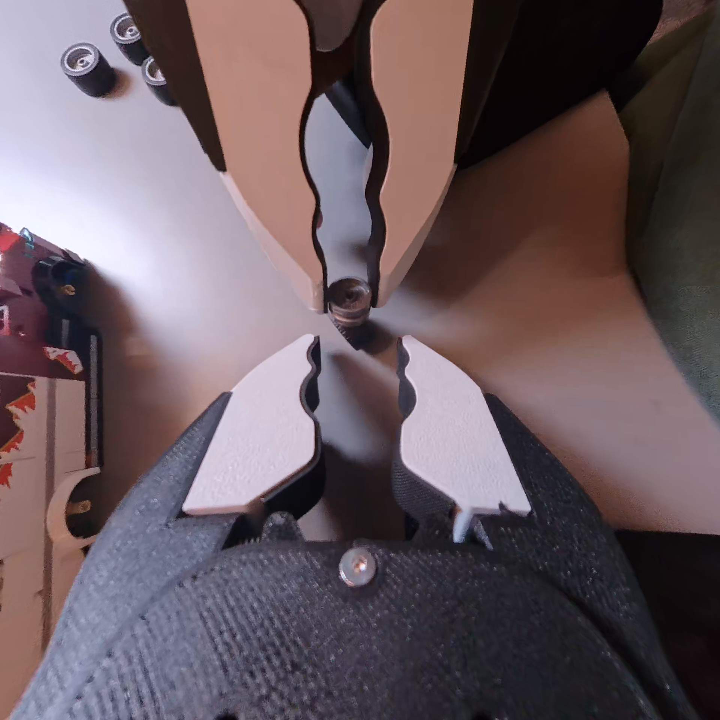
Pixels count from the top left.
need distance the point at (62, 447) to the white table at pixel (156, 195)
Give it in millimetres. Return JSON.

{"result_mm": 137}

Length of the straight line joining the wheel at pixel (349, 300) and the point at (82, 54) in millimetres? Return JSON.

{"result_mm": 229}

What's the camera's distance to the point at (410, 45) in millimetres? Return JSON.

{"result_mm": 77}

